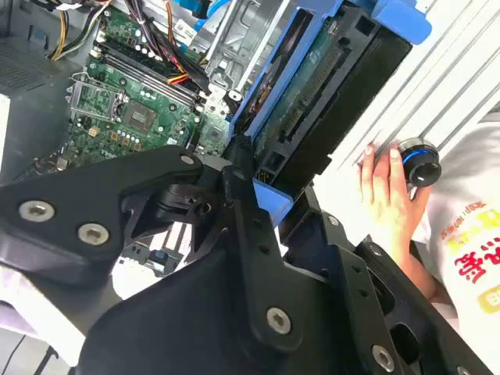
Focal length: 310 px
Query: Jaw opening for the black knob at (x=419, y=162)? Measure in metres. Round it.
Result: I'd put it at 0.05m.
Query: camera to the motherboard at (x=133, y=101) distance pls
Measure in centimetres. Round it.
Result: It's roughly 44cm from the lens.
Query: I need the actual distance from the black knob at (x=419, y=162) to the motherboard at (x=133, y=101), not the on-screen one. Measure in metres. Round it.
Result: Close to 0.43m.
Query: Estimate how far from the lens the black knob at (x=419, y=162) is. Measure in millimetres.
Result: 451mm from the camera.
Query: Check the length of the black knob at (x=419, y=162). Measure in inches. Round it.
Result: Maybe 3in.
